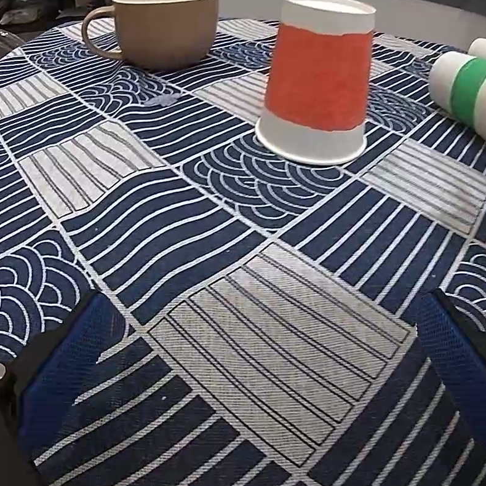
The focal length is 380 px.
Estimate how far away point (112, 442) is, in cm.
9.4
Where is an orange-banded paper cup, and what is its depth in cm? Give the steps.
Location: (312, 120)
Edge pixels: (271, 70), (368, 89)
Size in the image = √((368 - 271)² + (89 - 70)²) = 99 px
Physical size ≈ 5.8 cm
Distance = focal length · physical size / size in the image = 380 · 5.8 / 99 = 22.3 cm
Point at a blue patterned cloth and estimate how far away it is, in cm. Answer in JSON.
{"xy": [261, 411], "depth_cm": 10.9}
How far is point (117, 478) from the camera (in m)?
0.084
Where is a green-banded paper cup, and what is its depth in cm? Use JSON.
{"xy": [480, 92], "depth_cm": 24.6}
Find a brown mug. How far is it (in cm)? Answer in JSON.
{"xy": [165, 26], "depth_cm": 28.7}
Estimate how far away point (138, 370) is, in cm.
11.6
